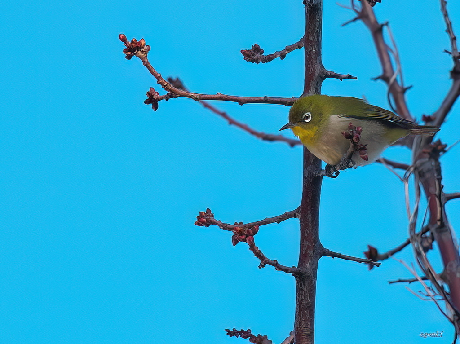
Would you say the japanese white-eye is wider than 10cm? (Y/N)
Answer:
N
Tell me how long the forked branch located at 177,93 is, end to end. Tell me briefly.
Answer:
10.5cm or so.
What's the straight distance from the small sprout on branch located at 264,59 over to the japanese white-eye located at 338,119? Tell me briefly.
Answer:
10.1cm or so.
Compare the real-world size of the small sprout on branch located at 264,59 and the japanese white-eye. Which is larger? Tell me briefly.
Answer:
The japanese white-eye.
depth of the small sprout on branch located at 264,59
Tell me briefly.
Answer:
47.2cm, roughly.
